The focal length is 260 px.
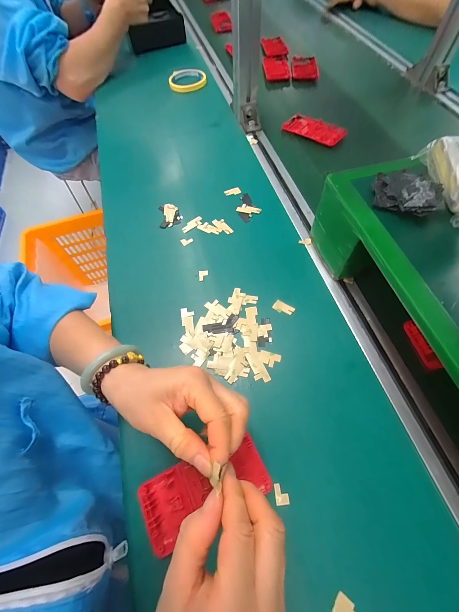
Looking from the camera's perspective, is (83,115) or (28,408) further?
(83,115)

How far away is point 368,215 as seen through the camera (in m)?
0.29

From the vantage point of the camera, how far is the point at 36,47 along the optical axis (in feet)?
2.02

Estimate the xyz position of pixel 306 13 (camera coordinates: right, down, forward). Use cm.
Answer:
(23.4, -88.6, 80.1)

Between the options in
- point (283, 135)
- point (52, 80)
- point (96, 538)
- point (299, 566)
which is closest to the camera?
point (96, 538)

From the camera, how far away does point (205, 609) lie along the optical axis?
134 millimetres

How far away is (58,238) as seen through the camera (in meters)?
0.96

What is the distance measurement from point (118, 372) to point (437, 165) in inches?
15.96

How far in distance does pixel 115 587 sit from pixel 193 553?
0.627 feet

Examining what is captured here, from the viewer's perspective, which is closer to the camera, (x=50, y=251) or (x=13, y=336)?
(x=13, y=336)

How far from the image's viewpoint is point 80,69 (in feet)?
2.27

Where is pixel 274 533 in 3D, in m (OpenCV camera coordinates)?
(0.026, 0.134, 0.156)

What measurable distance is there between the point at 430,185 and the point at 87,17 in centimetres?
113.0

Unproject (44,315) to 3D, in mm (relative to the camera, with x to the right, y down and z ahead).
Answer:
(-196, 10, 281)

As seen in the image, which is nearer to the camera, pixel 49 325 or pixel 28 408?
pixel 28 408

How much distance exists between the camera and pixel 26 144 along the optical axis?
0.83m

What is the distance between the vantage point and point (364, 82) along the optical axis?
70.2cm

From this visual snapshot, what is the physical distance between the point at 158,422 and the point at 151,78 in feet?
2.71

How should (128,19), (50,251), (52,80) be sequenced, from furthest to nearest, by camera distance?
(50,251)
(128,19)
(52,80)

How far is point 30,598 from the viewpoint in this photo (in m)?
0.15

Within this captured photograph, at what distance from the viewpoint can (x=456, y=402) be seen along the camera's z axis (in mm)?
316

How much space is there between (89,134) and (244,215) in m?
0.81

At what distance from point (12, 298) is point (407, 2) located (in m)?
1.19
